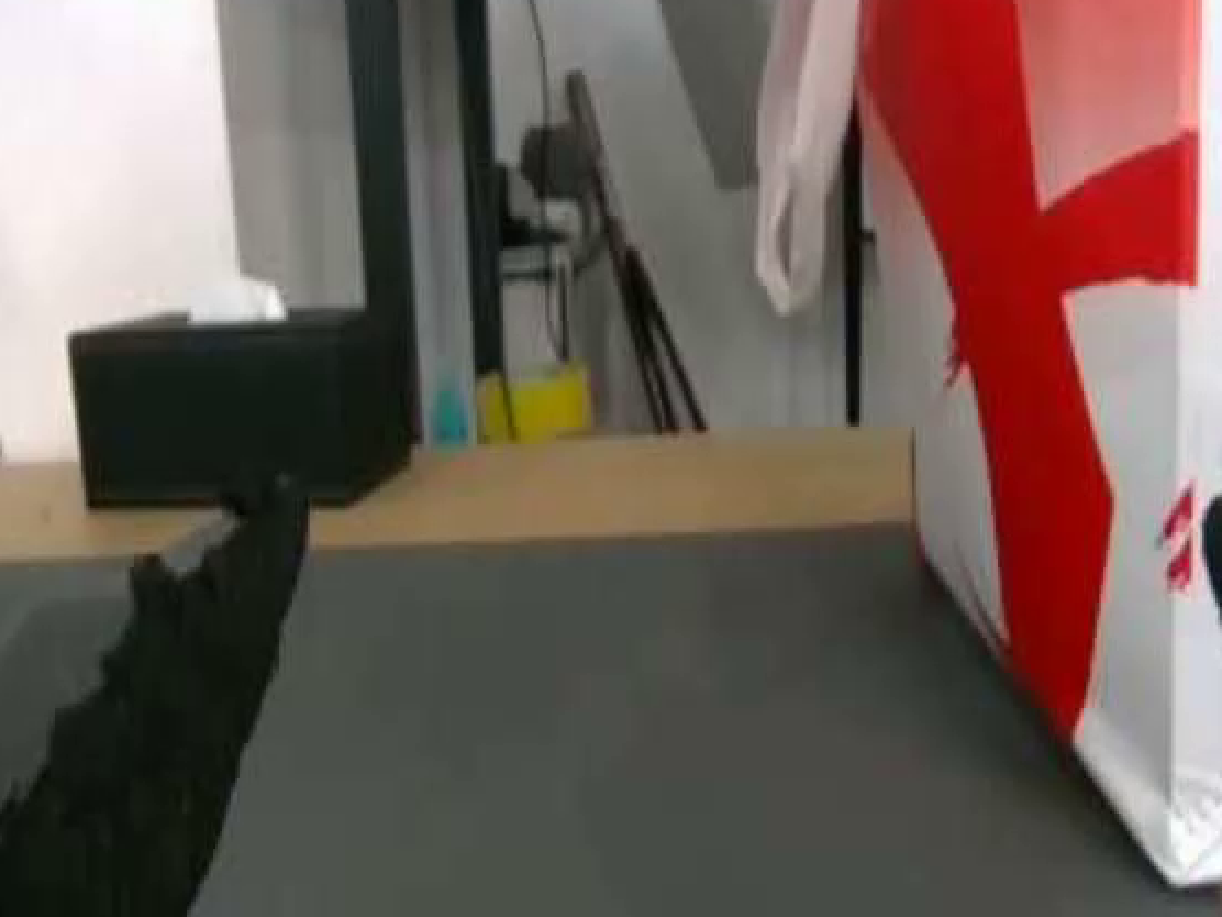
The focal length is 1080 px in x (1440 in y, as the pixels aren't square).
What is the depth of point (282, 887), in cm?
33.2
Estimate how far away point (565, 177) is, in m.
2.486
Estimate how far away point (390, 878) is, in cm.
33.5
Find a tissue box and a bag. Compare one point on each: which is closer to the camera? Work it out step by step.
Tissue box: at (196, 412), depth ~ 71.7 cm
Bag: at (1201, 12), depth ~ 28.0 cm
Compare the depths: 28.0 < 71.7
Closer: bag
